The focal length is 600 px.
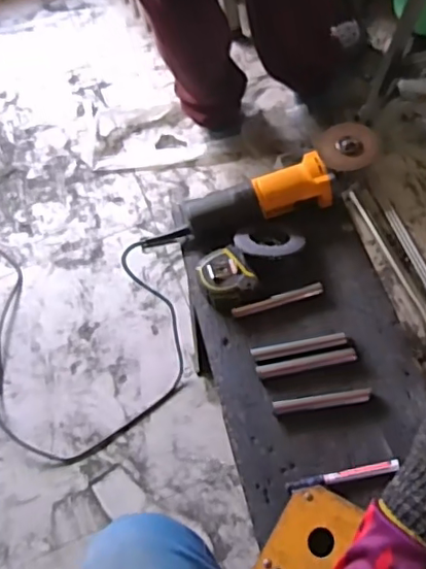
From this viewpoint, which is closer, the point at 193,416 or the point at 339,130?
the point at 339,130

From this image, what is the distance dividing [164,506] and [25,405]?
0.349 metres

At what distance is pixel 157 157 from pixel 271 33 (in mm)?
436

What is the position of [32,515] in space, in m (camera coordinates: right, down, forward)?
(-0.305, 0.399, 1.121)

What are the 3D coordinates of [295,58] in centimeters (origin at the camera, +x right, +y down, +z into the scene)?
(18.3, -49.0, 127.1)

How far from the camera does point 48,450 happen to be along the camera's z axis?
3.856 ft

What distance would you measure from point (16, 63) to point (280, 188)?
4.006ft

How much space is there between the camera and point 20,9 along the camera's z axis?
73.72 inches

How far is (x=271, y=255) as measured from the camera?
0.799m

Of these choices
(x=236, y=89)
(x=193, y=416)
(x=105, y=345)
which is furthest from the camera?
(x=236, y=89)

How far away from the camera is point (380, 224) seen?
1.293 metres

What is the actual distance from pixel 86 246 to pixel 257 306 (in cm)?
71.9

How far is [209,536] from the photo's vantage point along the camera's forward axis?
105.0cm

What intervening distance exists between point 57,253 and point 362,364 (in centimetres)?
87.4

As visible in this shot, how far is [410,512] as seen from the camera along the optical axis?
35.3 centimetres

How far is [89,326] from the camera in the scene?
1304mm

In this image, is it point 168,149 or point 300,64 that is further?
point 168,149

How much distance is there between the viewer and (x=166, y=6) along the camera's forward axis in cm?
114.6

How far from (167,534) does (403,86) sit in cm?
122.1

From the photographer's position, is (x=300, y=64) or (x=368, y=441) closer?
(x=368, y=441)

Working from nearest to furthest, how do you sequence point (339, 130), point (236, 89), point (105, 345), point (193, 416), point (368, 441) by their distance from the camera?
1. point (368, 441)
2. point (339, 130)
3. point (193, 416)
4. point (105, 345)
5. point (236, 89)

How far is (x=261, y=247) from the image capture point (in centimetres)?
81.0

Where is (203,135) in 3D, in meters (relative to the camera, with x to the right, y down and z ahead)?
(-0.018, -0.374, 1.510)
